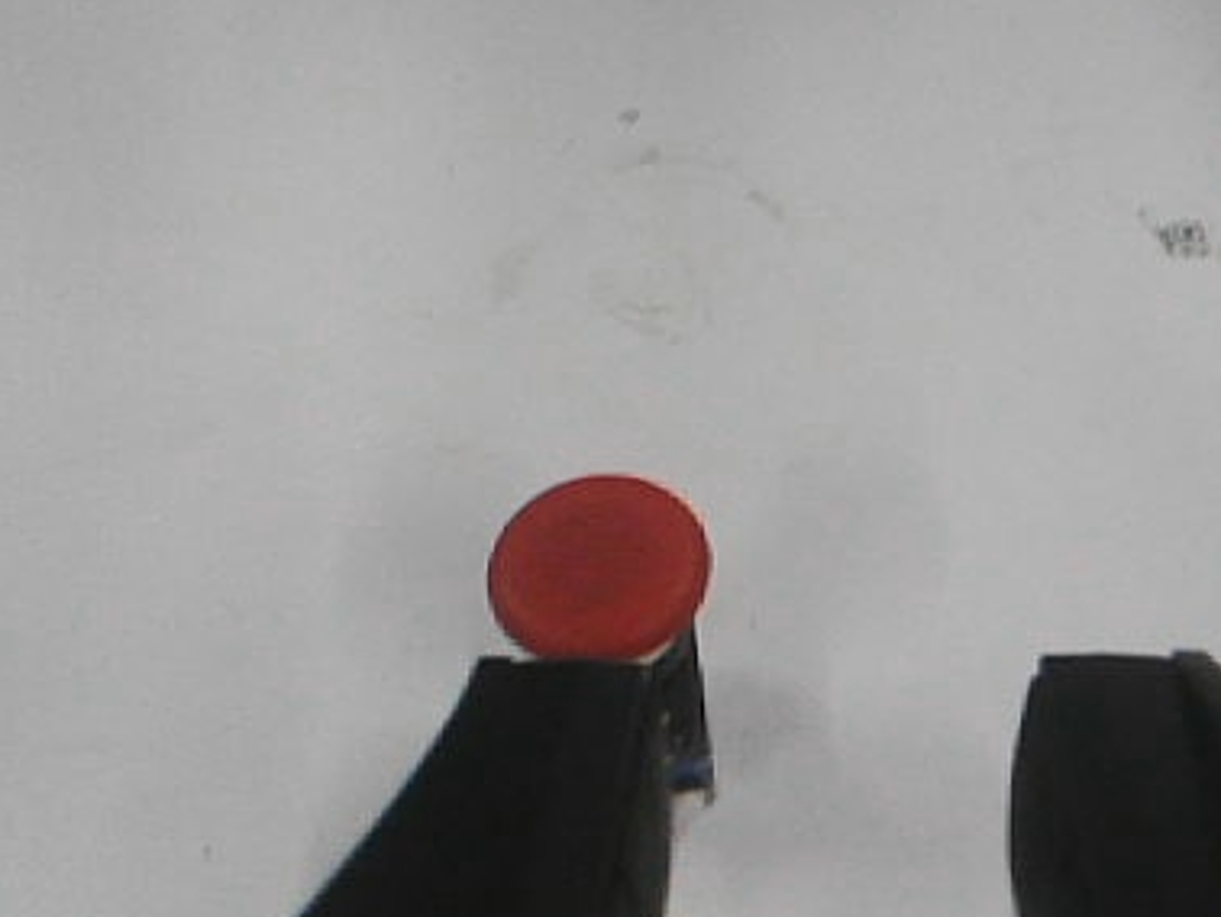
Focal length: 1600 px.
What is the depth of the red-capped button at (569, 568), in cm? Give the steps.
Real size ≈ 3.8 cm
Opposite edges: (489, 568), (712, 568)
Size in the image = 712 − 489 = 223 px
Depth = focal length × real size / size in the image = 1600 × 3.8 / 223 = 27.3 cm
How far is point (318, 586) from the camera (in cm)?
35.8
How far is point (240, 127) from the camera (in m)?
0.454
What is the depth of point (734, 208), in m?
0.438
